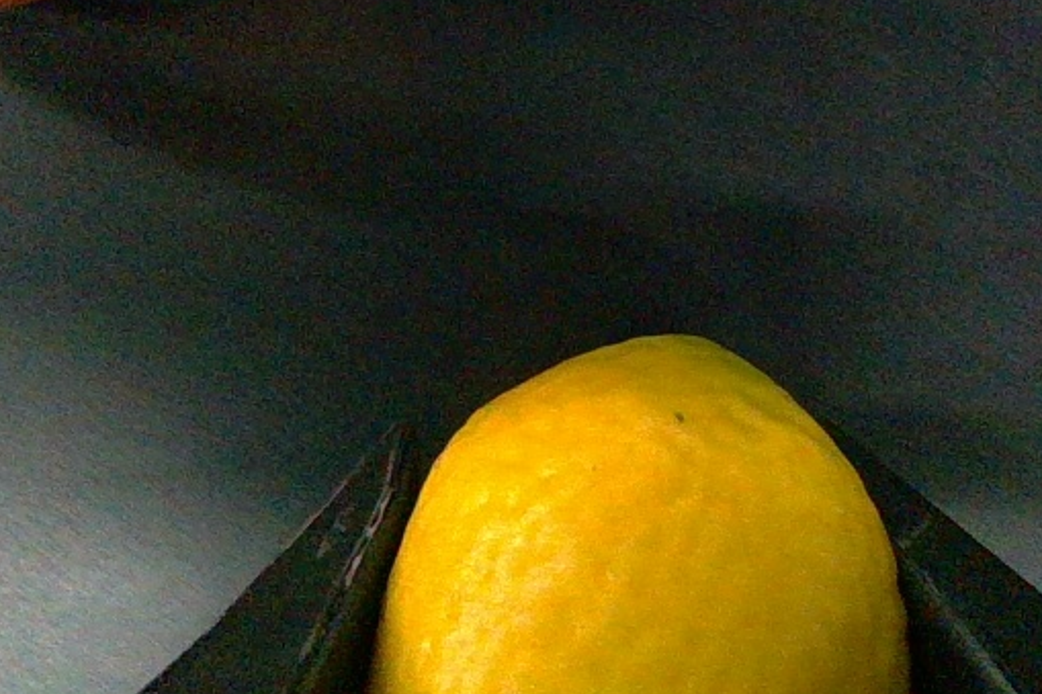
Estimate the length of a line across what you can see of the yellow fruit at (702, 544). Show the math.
True span ≈ 4.5 cm
Edges: (404, 544), (889, 544)
Apparent span = 889 − 404 = 485 px
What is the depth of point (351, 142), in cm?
12.1
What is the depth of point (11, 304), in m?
0.116
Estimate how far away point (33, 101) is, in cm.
12.0
